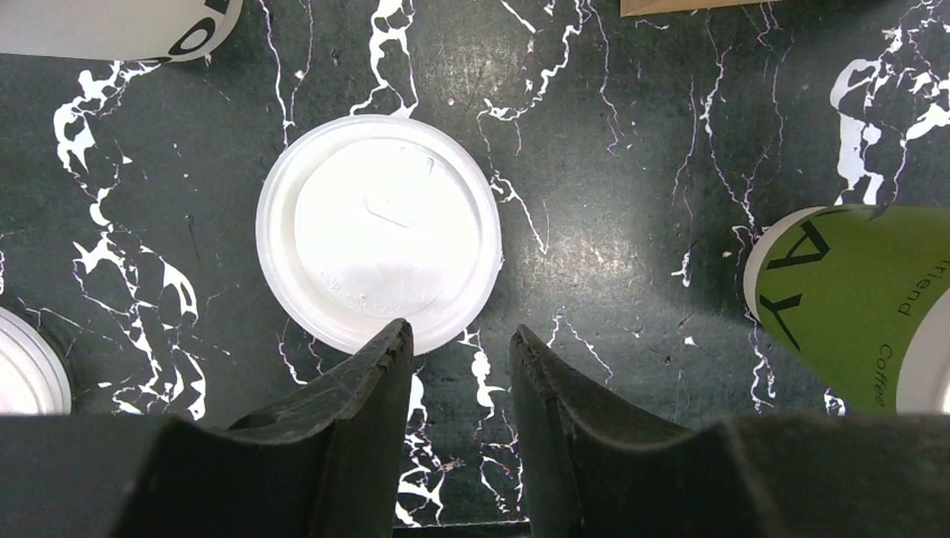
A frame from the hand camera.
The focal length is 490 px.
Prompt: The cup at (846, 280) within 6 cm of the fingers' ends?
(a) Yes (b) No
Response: b

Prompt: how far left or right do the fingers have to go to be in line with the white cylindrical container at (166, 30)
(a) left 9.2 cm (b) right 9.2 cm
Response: a

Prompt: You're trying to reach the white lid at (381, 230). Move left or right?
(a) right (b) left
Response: b

